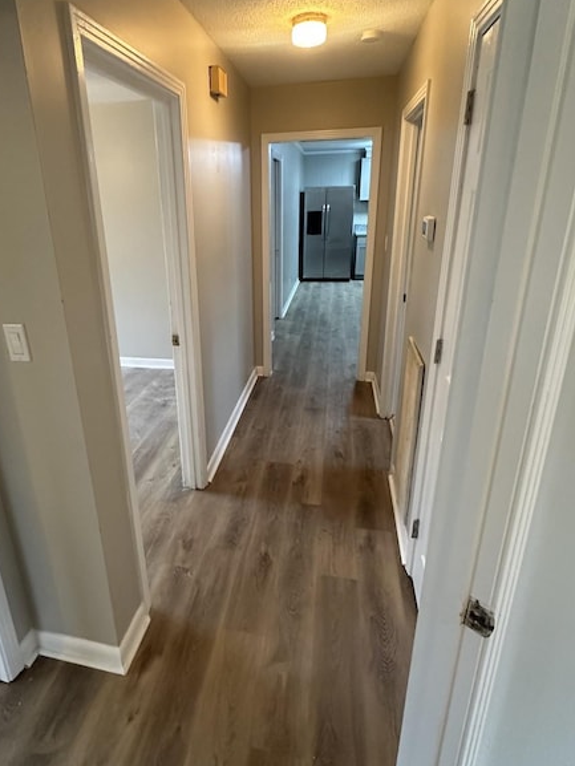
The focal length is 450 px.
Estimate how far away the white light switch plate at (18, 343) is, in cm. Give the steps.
Edges: (12, 323), (21, 362)
Actual span ~ 10.9 cm
Span in the image = sqrt((21 - 12)**2 + (362 - 323)**2) = 40 px
Distance = focal length * actual span / span in the image = 450 * 10.9 / 40 = 122.6 cm
